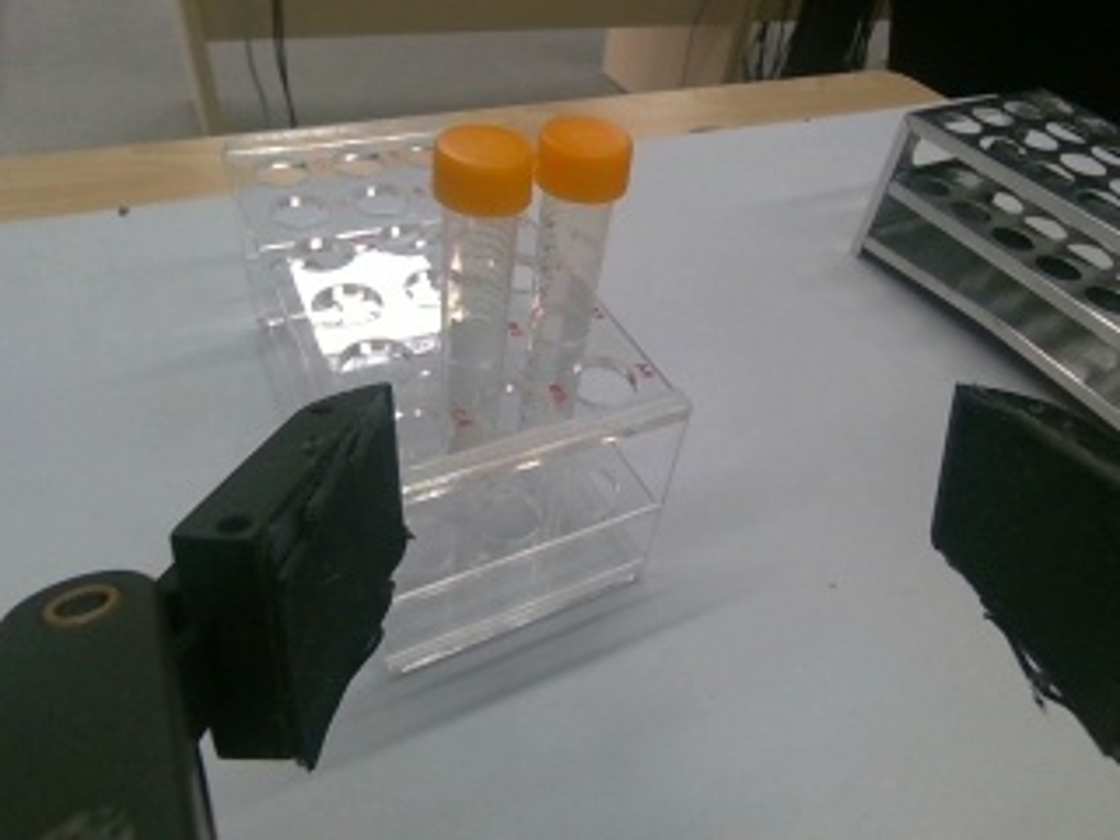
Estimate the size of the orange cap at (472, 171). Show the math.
Real size ≈ 1.9 cm
Edges: (435, 171), (530, 171)
Size in the image = 530 − 435 = 95 px
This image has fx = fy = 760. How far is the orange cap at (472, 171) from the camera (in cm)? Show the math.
Distance from the camera = focal length × real size / size in the image = 760 × 1.9 / 95 = 15.2 cm
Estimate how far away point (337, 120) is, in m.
1.85
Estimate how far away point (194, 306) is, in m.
0.29
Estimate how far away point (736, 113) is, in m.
0.54
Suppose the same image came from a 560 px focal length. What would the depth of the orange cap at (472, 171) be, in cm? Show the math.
Distance from the camera = focal length × real size / size in the image = 560 × 1.9 / 95 = 11.2 cm
